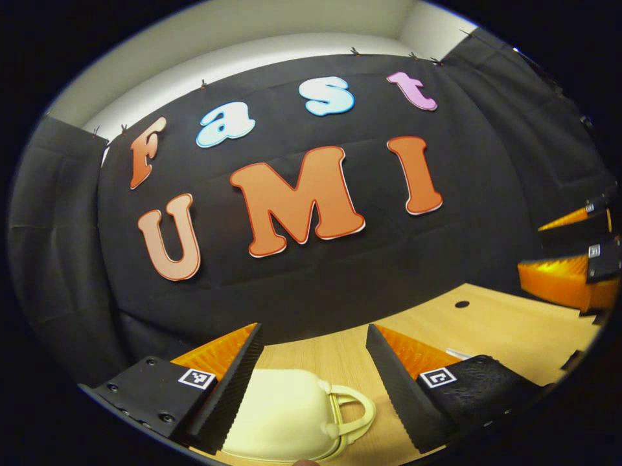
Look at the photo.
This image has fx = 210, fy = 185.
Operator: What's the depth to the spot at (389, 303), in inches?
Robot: 27 in.
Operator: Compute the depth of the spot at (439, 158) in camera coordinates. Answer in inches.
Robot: About 26 in.
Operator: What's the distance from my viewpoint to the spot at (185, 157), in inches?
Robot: Close to 25 in.
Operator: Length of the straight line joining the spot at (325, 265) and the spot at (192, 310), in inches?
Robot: approx 21 in
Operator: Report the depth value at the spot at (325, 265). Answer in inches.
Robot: Close to 26 in.
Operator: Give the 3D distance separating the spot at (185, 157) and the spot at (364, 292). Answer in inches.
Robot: 34 in
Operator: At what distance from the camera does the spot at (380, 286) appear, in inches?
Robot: Close to 27 in.
